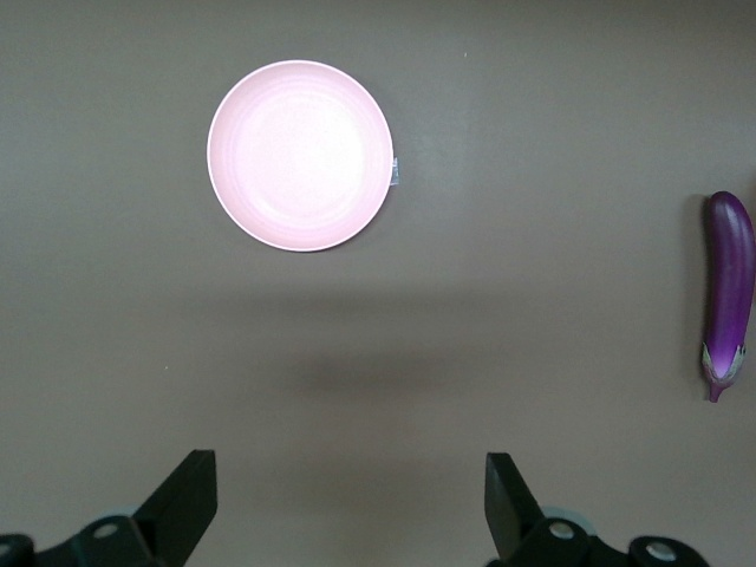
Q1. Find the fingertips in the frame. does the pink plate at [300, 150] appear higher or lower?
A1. higher

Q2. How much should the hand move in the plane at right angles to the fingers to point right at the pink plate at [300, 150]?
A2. 0.080 m to the left; 0.184 m up

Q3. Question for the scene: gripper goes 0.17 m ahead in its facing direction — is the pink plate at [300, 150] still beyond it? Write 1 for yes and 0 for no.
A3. 1

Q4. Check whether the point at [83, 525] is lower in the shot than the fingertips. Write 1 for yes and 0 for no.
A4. 1

